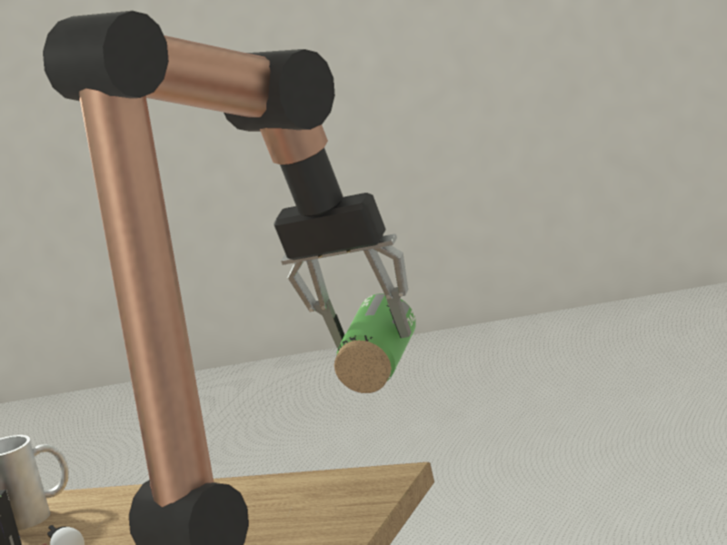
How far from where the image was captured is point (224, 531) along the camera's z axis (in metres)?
2.094

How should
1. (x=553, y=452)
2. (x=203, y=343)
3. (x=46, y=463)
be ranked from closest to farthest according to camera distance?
(x=553, y=452)
(x=46, y=463)
(x=203, y=343)

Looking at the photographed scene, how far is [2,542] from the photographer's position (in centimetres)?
249.7

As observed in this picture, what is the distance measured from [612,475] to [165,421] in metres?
2.741

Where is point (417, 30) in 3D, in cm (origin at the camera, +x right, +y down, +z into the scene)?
(14.8, -66.1, 573.8)

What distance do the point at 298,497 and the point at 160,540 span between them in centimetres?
43.0

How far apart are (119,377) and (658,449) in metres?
1.970

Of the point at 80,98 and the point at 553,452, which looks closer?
the point at 80,98

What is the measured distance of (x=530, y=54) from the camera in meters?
5.715

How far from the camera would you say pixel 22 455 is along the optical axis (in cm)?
258.9

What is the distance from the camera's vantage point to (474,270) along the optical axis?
5.920 m

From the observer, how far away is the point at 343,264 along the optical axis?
5.970 m

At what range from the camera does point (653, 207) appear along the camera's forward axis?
5794 millimetres

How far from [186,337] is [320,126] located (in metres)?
0.281

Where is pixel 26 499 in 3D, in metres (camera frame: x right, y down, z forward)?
(-0.416, 0.280, 2.598)

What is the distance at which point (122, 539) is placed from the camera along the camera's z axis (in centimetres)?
249.8

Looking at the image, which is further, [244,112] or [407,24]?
[407,24]
